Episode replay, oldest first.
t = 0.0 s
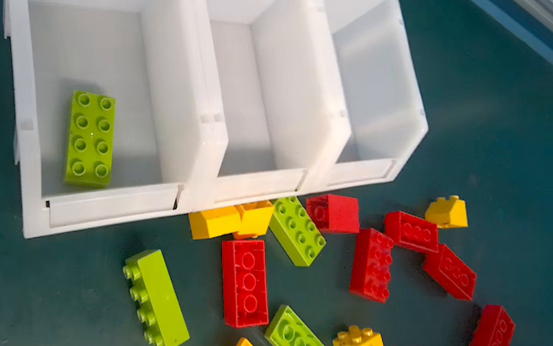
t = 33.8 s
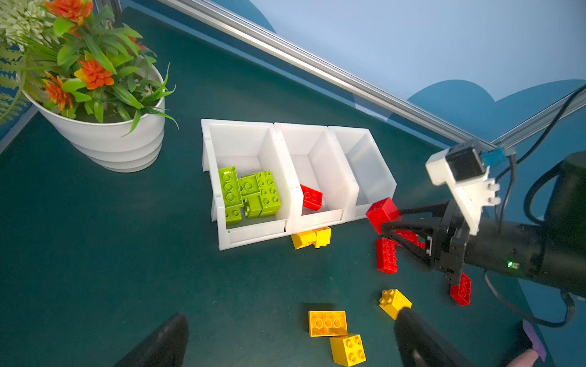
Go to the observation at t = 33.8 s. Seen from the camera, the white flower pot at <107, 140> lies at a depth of 23.3 cm.
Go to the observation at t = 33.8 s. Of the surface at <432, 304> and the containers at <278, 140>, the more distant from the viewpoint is the surface at <432, 304>.
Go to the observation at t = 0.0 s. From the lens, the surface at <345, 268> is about 42.5 cm away.
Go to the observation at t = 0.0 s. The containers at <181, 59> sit 26.1 cm from the camera.
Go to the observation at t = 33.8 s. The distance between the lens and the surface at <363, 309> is 36.4 cm.
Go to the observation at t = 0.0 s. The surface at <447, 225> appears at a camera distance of 50.3 cm.
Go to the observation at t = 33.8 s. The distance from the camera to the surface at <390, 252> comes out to 41.8 cm.
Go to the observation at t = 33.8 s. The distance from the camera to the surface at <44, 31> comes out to 17.0 cm.
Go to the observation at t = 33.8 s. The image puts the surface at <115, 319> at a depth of 23.8 cm.
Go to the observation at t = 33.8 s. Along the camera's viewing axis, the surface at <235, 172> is 32.4 cm out.
